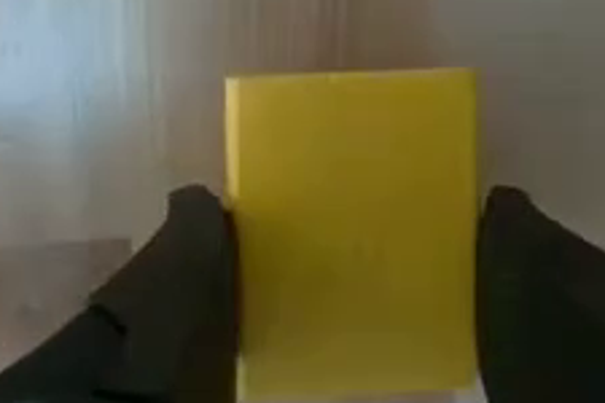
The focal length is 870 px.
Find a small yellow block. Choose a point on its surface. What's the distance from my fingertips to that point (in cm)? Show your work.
Where the fingertips would meet: pixel (349, 237), depth: about 11.0 cm
Small yellow block: pixel (348, 232), depth: about 10.0 cm
Forward = object depth - fingertip depth = 10.0 - 11.0 = -1.0 cm
Right of the fingertips: about -0.1 cm
Down from the fingertips: about -0.2 cm
Distance = sqrt(forward^2 + right^2 + down^2) = sqrt((-1.0)^2 + (-0.1)^2 + (-0.2)^2) = 1.0 cm
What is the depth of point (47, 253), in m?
0.119
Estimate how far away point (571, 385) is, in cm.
7.4
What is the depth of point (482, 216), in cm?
9.9
